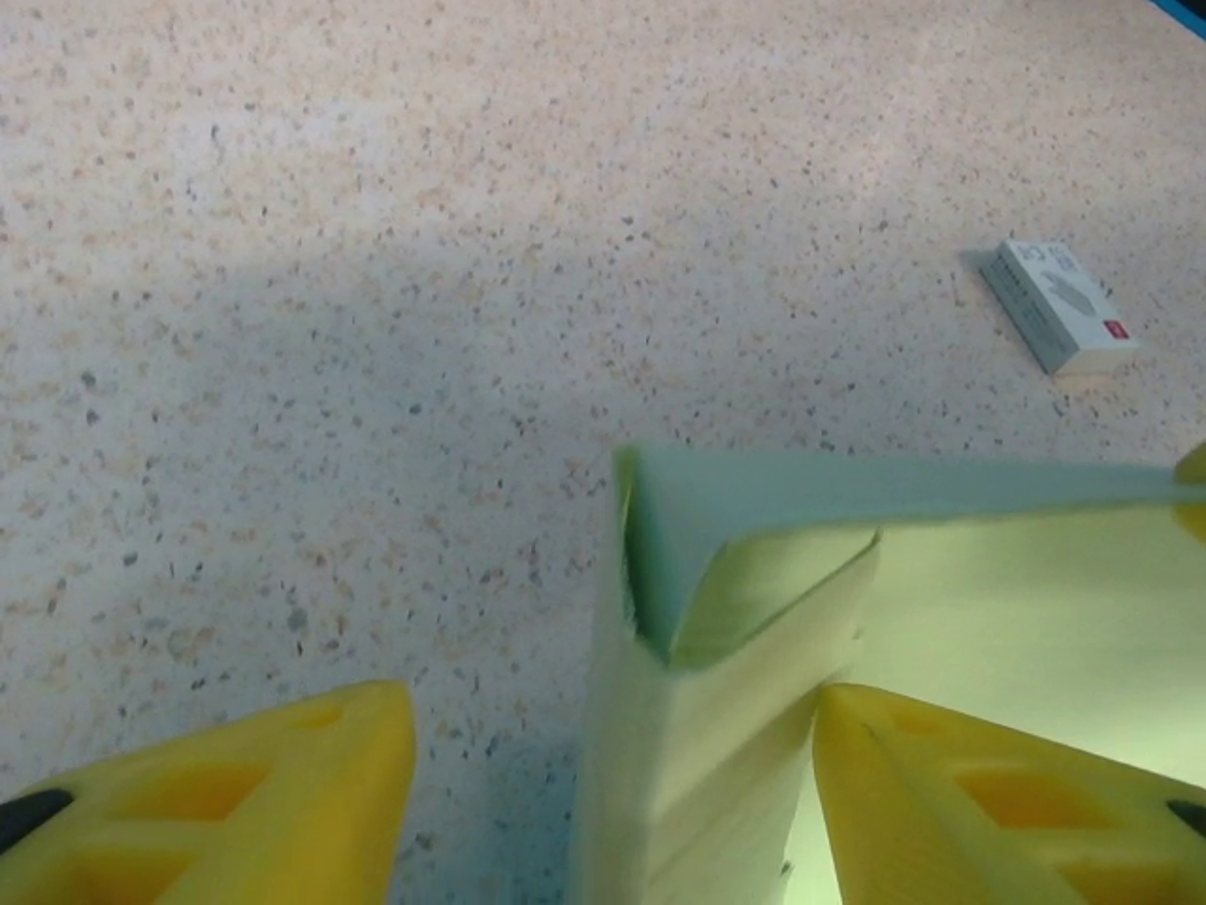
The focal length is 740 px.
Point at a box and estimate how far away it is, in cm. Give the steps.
Pixel: (1065, 319)
Edge pixels: (1015, 241), (1102, 371)
Apparent size = sqrt((1102 - 1015)**2 + (371 - 241)**2) = 156 px
True size ~ 5.8 cm
Distance from the camera = focal length * true size / apparent size = 740 * 5.8 / 156 = 27.5 cm
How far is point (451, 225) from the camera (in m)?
0.239
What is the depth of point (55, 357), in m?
0.183
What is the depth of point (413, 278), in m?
0.223
